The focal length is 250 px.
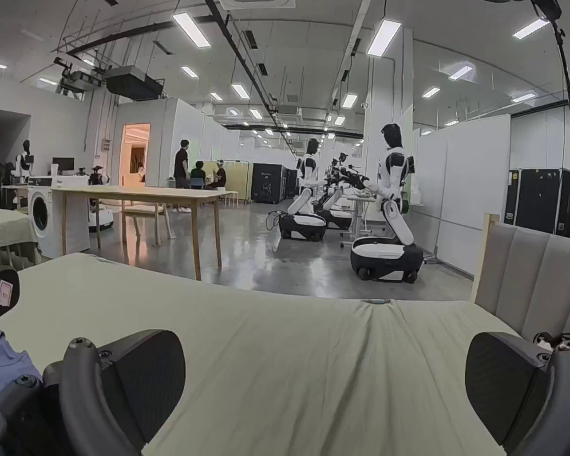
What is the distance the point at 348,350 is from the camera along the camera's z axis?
1.974ft

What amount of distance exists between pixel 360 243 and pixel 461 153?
1.617 meters

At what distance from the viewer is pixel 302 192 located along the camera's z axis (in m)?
3.727

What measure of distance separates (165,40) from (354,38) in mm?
6047

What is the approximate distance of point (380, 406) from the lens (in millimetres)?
401

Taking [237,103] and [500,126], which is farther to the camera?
[237,103]

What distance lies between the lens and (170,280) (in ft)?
3.227

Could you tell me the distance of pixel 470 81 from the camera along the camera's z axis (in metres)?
5.459

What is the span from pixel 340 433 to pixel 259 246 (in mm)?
3145

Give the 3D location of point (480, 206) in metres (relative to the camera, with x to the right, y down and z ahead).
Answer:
(2.000, -0.201, 2.051)

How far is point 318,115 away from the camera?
8.628 m

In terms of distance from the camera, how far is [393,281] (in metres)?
2.245

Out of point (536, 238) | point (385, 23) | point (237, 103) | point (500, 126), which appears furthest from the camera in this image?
point (237, 103)

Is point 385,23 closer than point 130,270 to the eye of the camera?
No

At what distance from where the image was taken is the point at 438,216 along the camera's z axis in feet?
9.154

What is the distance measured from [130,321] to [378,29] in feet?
14.410

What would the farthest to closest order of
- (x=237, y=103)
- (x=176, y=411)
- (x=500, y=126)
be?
(x=237, y=103) > (x=500, y=126) > (x=176, y=411)

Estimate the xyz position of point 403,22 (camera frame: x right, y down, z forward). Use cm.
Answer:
(268.5, -502.8, 427.0)

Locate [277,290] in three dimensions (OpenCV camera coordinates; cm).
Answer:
(-6.9, 52.0, 208.3)

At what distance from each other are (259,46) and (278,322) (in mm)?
8391

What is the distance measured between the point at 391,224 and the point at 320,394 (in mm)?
2101

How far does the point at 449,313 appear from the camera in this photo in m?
0.753
